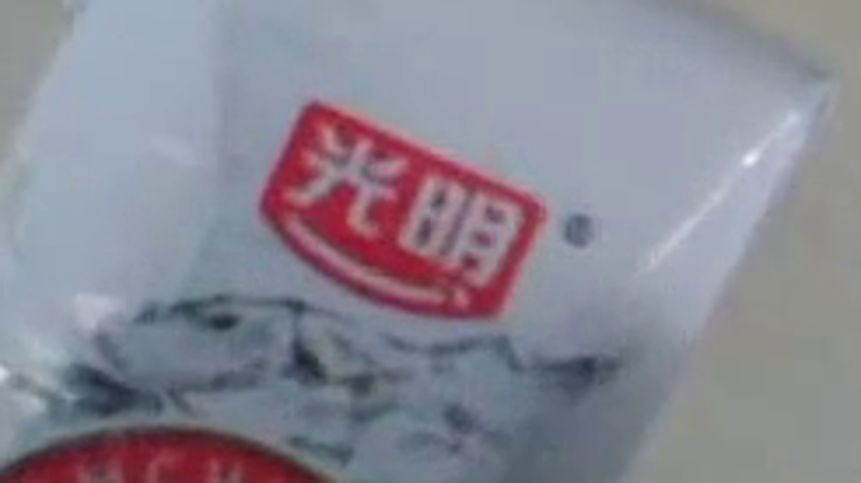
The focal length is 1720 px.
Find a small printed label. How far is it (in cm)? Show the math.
Pixel: (404, 225)
Edge pixels: (277, 168), (516, 277)
Size in the image = √((516 - 277)² + (277 - 168)²) = 263 px
Real size ≈ 1.7 cm
Depth = focal length × real size / size in the image = 1720 × 1.7 / 263 = 11.1 cm
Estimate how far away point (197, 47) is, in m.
0.110
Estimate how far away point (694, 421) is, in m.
0.161
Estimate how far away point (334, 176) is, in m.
0.111
